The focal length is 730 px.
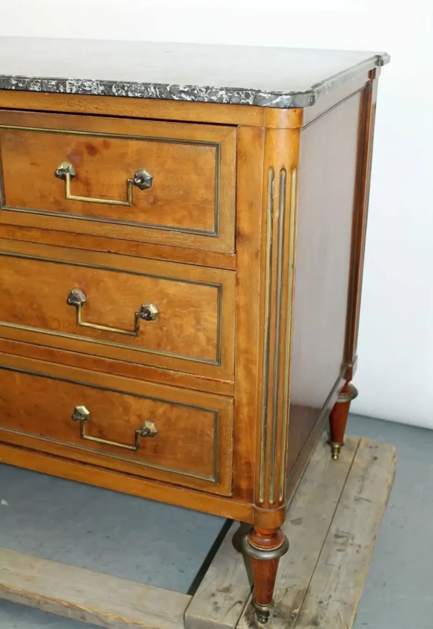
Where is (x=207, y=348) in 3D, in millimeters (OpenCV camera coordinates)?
(-15, 53, 1150)

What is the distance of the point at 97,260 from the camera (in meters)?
1.17

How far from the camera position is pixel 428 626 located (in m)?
1.36

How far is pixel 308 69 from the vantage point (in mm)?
1208

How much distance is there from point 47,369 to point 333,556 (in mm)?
672

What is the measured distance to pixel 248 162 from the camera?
1.01 m

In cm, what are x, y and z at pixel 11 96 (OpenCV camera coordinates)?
(-32, -34, 113)

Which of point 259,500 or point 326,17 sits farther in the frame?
point 326,17

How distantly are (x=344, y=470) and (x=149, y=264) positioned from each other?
2.70ft

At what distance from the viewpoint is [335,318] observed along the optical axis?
1505 mm

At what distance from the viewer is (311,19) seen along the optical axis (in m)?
1.72

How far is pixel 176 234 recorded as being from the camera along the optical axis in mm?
1099

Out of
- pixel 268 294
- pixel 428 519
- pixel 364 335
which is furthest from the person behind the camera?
pixel 364 335

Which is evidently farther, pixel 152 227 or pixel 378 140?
pixel 378 140

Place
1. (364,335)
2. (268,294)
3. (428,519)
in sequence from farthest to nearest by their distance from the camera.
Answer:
(364,335) → (428,519) → (268,294)

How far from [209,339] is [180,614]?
53 centimetres

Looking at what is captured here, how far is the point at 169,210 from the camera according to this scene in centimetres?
109

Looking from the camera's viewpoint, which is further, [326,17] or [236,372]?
[326,17]

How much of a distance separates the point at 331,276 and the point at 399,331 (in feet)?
1.96

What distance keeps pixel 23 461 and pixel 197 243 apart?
1.93 feet

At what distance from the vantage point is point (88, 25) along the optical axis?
1.91 meters

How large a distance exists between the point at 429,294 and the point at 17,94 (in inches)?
45.8

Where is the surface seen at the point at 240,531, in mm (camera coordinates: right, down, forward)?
(51, 450, 1510)
